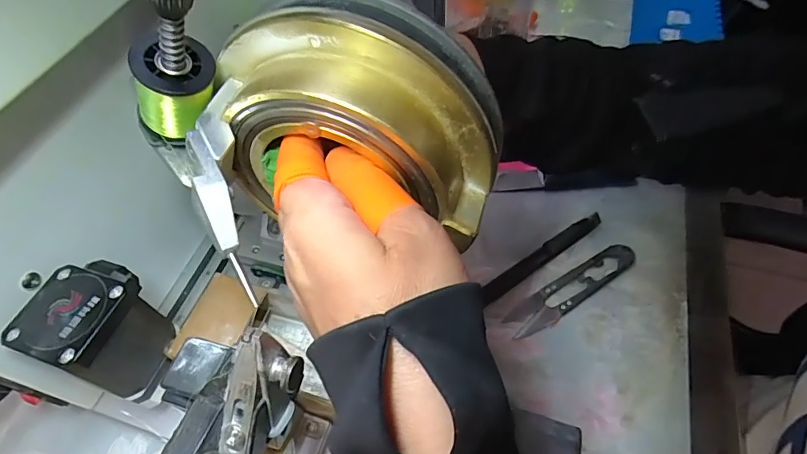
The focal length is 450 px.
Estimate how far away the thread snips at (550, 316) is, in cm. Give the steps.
Edge pixels: (513, 337), (635, 257)
Real size ≈ 9.7 cm
Apparent size = sqrt((635 - 513)^2 + (337 - 257)^2) = 146 px
Depth = focal length * real size / apparent size = 450 * 9.7 / 146 = 29.9 cm
